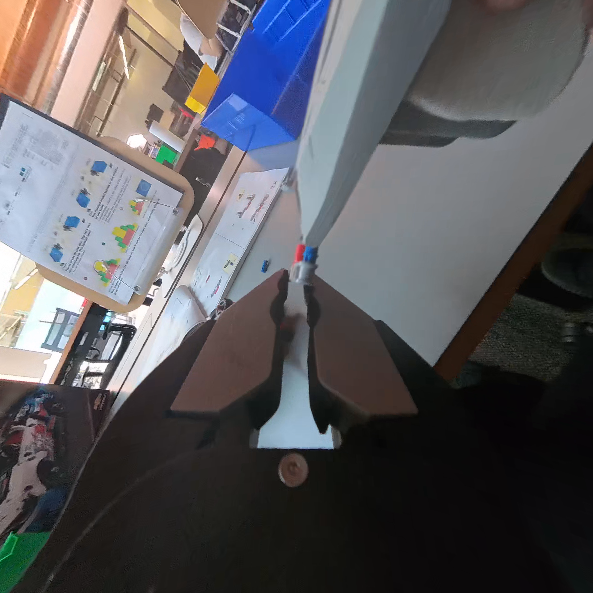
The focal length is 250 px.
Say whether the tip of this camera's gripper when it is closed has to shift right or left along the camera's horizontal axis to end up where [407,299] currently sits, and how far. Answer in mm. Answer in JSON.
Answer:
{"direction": "right", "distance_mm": 70}

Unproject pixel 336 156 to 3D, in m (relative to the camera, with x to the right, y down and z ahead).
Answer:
(0.011, -0.037, 0.066)

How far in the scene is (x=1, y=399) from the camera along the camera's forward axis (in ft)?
1.921

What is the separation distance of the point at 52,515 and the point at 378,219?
2.954 feet

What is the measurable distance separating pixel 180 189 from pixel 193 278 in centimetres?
20.7

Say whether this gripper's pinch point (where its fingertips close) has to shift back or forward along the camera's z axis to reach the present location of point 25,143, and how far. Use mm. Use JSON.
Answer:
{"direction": "forward", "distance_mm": 386}

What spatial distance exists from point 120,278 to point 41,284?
566.3cm

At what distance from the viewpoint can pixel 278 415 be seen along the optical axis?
0.204 meters

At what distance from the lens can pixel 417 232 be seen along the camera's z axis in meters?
0.169

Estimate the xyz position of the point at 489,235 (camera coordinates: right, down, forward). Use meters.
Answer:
(0.104, -0.033, 0.135)

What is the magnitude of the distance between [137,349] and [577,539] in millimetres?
807

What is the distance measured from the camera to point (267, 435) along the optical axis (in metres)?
0.205

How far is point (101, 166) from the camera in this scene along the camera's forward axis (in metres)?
0.530

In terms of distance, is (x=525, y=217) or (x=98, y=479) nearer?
(x=98, y=479)

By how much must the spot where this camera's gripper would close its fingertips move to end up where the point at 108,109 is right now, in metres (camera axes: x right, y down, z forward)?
(-3.465, -3.428, 4.435)

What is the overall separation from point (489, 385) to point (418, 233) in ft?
1.112

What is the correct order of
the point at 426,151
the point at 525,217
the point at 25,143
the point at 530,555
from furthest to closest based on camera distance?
the point at 25,143 → the point at 426,151 → the point at 525,217 → the point at 530,555

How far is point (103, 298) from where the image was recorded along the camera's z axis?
1.830 feet

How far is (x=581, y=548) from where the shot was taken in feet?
0.434

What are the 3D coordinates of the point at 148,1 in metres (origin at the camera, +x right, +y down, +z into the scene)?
(-2.555, -5.096, 4.301)

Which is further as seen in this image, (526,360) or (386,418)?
(526,360)

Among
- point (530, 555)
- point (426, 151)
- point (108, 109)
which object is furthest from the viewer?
point (108, 109)

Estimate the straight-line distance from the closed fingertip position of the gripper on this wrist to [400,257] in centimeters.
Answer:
7.5

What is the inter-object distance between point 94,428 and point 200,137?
3.196 m

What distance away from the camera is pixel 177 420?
0.205 ft

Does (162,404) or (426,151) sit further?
(426,151)

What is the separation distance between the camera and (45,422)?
61.8 centimetres
